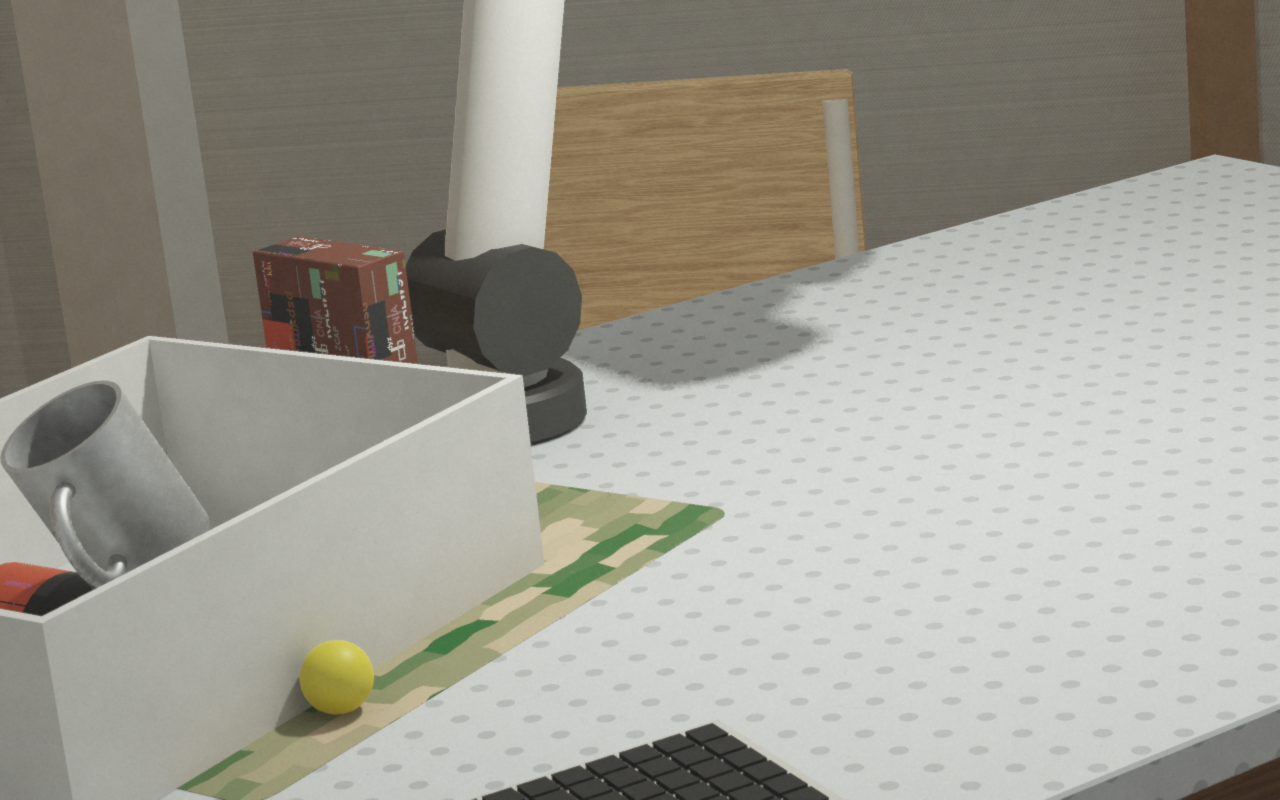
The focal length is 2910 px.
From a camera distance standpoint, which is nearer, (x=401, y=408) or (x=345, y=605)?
(x=345, y=605)

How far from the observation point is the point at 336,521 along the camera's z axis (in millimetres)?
1586

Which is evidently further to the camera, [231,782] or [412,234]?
[412,234]

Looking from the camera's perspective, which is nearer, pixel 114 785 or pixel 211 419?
pixel 114 785

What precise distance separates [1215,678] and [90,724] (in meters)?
0.573

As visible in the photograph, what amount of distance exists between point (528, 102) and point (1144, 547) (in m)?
0.530

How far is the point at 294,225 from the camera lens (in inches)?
196.19

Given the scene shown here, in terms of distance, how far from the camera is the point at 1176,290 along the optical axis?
2172mm

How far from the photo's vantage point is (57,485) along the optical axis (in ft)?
4.934

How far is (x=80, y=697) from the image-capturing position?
143.3 cm

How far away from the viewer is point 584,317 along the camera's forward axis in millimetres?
3341

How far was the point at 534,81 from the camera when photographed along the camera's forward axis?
6.366ft

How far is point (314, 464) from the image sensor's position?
5.992 ft

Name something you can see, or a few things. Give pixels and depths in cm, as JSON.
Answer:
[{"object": "ball", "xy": [336, 677], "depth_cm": 154.6}]

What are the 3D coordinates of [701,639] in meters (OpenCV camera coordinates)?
(0.034, 0.133, 1.619)

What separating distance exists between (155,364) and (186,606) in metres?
0.415

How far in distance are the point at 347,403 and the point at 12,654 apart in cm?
40.8

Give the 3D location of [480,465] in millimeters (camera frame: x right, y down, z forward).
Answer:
(-93, 38, 1691)
